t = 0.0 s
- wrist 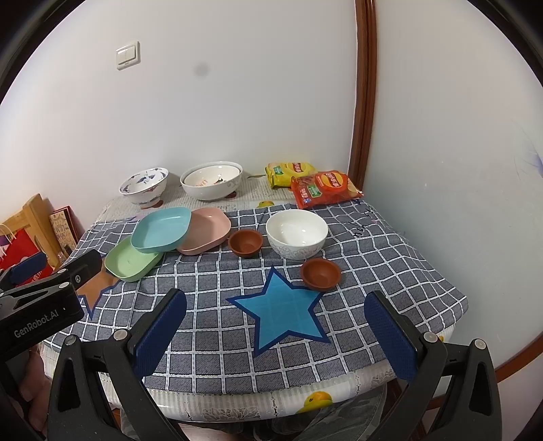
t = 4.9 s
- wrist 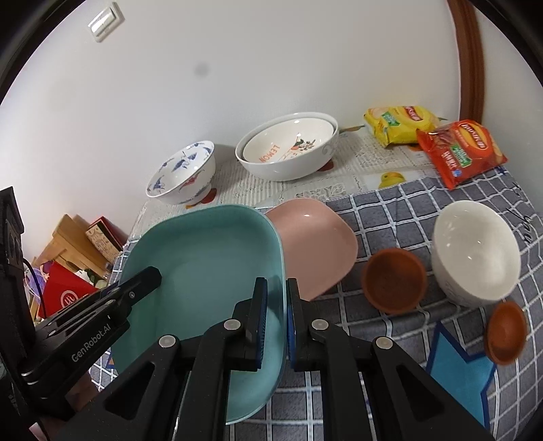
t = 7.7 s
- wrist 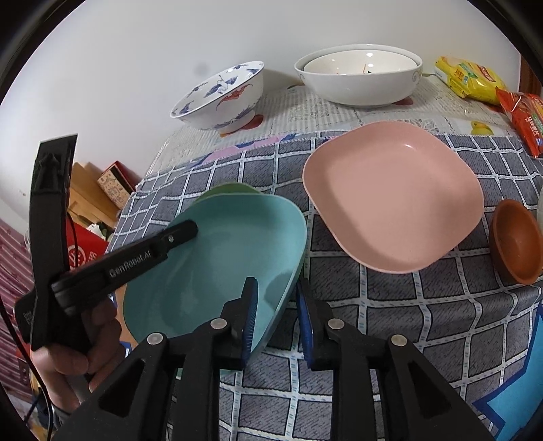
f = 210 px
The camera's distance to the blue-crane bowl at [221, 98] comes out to 23.3 centimetres.
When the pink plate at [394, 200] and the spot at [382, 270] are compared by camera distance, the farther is the pink plate at [394, 200].
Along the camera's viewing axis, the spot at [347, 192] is 17.4 centimetres out.
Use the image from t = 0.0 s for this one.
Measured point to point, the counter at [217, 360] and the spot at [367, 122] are 81.8 centimetres apart.
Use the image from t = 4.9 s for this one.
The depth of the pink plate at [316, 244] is 26.5 centimetres.
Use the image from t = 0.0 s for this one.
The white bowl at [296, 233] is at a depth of 45.4 centimetres.
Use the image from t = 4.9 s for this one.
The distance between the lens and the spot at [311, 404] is 15.4 centimetres.
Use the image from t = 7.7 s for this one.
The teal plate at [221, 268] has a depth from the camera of 17.1 centimetres.
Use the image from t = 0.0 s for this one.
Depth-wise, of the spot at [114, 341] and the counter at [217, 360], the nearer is the spot at [114, 341].
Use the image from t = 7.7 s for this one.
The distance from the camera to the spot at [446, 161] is 13.6 centimetres.
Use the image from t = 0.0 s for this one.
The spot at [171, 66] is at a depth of 45.1 centimetres.
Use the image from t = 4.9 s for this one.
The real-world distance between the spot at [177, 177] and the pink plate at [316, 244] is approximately 39.2 centimetres.
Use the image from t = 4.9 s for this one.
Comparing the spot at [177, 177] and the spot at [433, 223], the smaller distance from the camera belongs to the spot at [433, 223].
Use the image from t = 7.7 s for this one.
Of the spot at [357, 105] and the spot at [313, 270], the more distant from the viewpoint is the spot at [357, 105].
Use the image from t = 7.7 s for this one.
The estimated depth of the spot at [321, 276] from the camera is 14.6 centimetres.
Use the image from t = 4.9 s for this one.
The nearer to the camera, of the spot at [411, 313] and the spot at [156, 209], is the spot at [411, 313].
